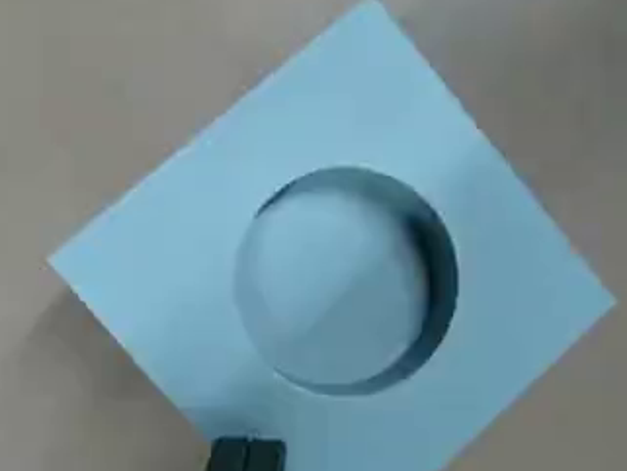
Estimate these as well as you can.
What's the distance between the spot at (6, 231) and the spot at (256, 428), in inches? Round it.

5 in

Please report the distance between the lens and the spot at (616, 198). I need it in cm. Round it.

26 cm

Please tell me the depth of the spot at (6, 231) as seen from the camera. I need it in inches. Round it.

9 in

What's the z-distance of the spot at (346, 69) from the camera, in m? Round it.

0.16 m

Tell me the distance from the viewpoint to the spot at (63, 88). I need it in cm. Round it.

23 cm

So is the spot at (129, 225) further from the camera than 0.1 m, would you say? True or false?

true

